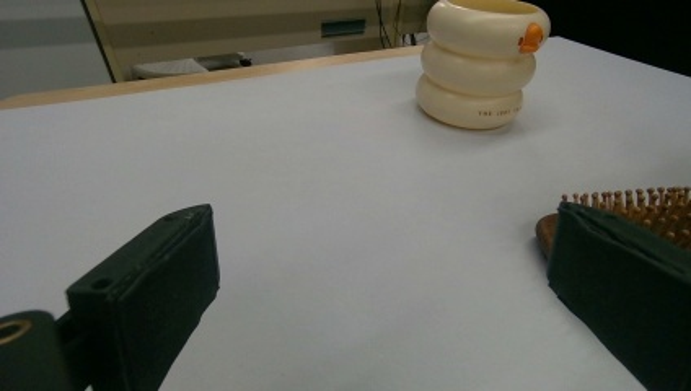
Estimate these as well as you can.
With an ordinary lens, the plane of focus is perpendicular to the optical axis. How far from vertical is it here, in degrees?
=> 39°
